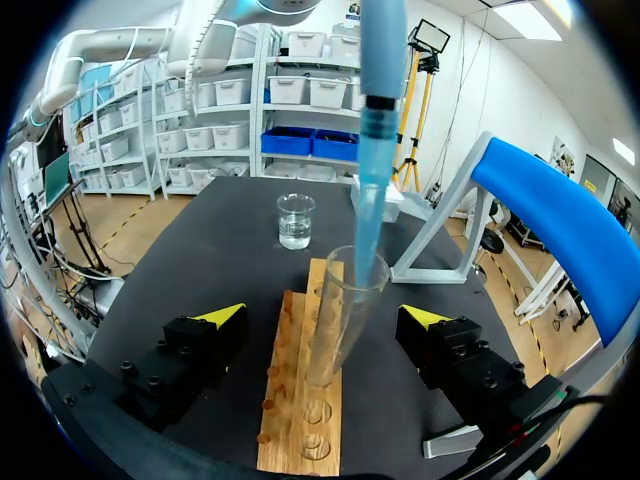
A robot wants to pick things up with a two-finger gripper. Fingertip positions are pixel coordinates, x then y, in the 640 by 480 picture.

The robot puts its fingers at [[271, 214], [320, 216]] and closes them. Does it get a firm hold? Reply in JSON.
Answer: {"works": true}

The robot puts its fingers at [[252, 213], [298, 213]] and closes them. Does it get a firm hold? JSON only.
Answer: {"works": false, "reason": "finger_hits_object"}

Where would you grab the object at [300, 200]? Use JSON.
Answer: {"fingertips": [[271, 216], [319, 218]]}

